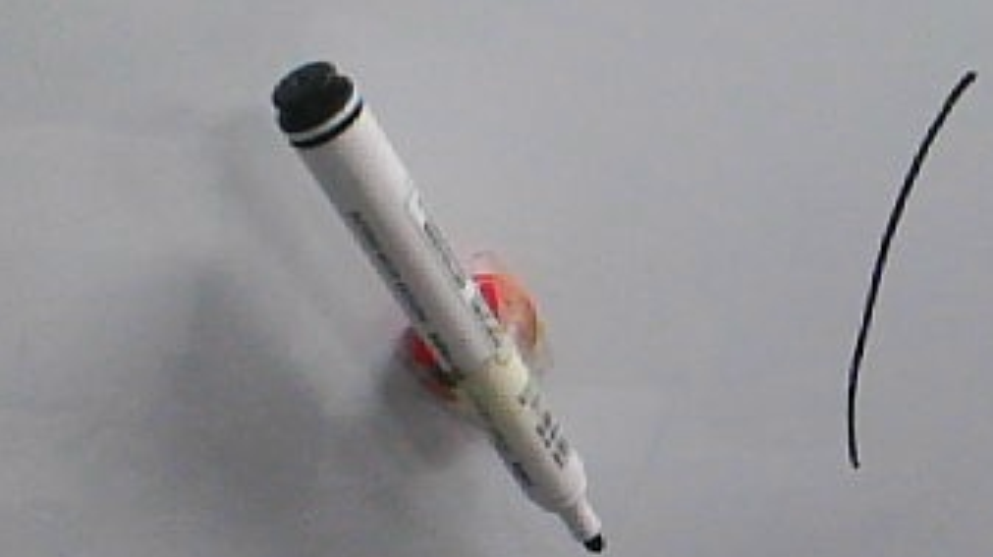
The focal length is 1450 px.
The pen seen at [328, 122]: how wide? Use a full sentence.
Measured across, the pen seen at [328, 122] comes to 14 mm.
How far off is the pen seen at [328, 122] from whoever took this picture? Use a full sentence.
Relative to the camera, the pen seen at [328, 122] sits at a depth of 250 mm.
